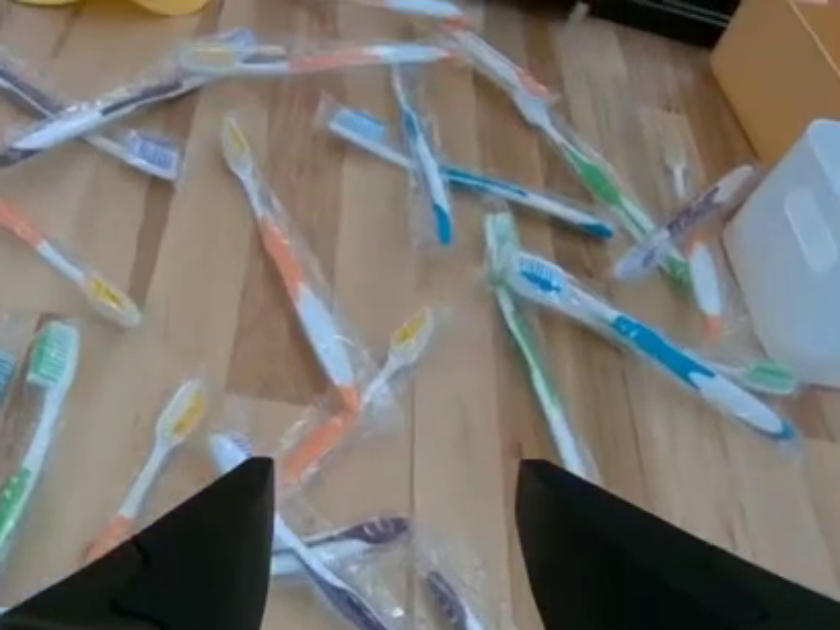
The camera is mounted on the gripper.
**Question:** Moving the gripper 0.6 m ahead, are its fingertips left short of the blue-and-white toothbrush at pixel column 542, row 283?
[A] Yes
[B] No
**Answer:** B

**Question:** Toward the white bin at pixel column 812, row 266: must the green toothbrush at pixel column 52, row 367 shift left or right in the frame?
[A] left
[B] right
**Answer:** B

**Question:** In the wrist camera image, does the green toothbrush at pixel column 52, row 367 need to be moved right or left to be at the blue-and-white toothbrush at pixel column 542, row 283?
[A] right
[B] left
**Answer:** A

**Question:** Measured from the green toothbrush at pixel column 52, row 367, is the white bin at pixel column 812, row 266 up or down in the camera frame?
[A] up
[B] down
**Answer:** A

